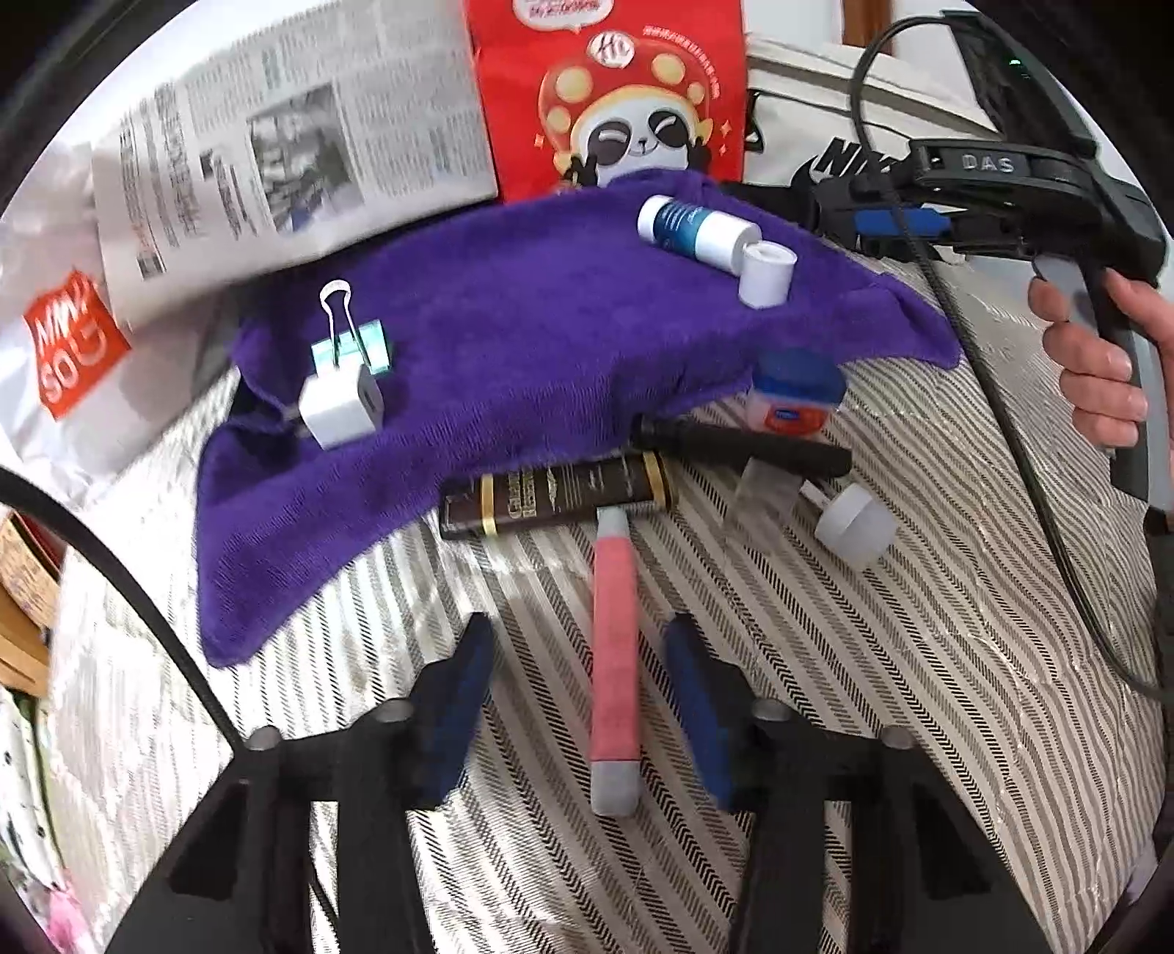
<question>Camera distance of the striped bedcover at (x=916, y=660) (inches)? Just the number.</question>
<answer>4.3</answer>
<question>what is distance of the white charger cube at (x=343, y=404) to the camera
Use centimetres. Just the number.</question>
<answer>16.2</answer>
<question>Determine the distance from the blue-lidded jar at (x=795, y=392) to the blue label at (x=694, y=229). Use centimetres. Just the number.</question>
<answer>15.0</answer>
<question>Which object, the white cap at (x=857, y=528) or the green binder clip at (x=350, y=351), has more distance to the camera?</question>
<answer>green binder clip</answer>
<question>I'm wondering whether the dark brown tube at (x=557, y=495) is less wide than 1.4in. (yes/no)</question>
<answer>Yes.</answer>
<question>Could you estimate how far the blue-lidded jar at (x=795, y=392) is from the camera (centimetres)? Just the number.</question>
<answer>14.0</answer>
